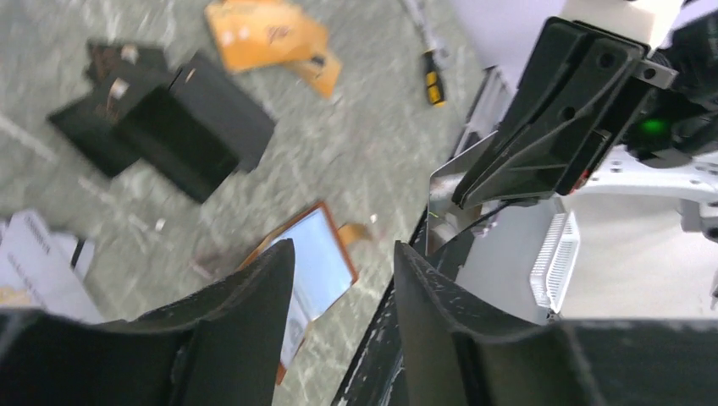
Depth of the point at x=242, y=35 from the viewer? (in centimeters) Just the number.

33

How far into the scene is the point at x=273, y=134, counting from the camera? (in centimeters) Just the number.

36

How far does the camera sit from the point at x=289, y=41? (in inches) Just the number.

14

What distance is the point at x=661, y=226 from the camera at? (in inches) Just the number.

43

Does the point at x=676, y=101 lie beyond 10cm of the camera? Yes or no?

yes

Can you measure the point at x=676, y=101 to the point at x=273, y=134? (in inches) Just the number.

13

